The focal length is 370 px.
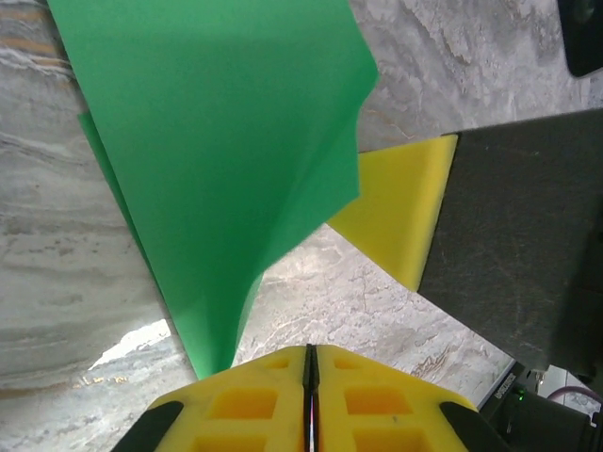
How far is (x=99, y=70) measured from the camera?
0.290ft

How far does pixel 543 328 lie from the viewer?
0.079 meters

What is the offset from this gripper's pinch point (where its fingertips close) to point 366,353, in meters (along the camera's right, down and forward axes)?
(0.029, 0.029, 0.094)

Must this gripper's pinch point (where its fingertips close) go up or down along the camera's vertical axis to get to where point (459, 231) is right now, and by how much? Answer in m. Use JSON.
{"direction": "up", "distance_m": 0.034}

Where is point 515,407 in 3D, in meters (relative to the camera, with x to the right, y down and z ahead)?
(0.193, 0.167, 0.337)

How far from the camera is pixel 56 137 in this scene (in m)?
0.085

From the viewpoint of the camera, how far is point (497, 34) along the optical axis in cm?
24.9

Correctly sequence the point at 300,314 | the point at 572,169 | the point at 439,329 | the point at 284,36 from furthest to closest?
1. the point at 439,329
2. the point at 300,314
3. the point at 284,36
4. the point at 572,169

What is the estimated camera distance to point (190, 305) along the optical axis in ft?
0.376

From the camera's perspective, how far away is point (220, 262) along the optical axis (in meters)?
0.120

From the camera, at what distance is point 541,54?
1.045 feet

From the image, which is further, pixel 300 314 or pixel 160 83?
pixel 300 314

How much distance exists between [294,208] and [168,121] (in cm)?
5.3

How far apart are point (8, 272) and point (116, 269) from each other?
0.075 feet

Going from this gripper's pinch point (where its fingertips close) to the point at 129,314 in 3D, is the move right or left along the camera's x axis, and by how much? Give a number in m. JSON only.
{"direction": "left", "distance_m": 0.050}

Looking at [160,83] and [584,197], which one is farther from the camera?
[160,83]

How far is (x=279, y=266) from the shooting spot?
138 mm

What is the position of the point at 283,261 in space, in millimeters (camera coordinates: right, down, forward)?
(-9, 13, 140)

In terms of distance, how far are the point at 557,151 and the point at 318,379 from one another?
67 millimetres

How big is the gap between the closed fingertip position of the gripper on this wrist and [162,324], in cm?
4.7

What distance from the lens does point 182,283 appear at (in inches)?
4.39

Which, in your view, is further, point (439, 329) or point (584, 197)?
point (439, 329)

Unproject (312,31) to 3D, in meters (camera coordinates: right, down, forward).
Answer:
(0.002, -0.071, 0.133)

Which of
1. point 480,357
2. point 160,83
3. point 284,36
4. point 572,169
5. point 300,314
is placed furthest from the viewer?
point 480,357

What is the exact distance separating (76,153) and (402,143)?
14.4 cm

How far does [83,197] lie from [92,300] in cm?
2.7

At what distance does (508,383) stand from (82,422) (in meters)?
0.379
